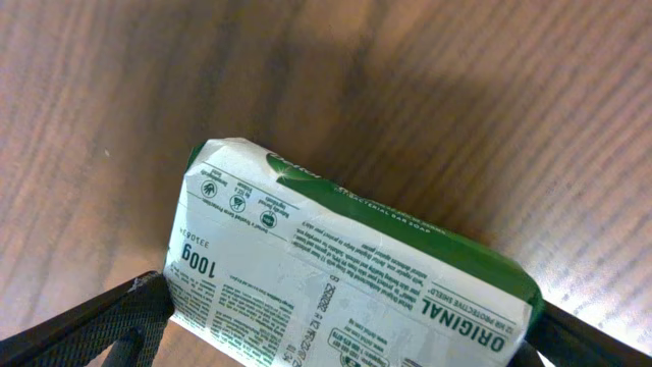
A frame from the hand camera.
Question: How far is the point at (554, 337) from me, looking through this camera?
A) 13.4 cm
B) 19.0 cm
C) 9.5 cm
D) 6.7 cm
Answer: D) 6.7 cm

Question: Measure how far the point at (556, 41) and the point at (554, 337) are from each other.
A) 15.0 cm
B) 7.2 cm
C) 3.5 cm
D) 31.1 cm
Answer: B) 7.2 cm

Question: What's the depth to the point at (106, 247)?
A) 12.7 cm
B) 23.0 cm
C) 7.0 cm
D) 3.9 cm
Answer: A) 12.7 cm

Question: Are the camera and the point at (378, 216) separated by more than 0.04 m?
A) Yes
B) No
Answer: A) Yes

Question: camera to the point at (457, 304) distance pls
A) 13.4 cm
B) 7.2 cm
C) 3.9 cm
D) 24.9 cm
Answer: B) 7.2 cm

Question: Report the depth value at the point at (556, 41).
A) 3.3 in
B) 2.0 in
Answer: A) 3.3 in

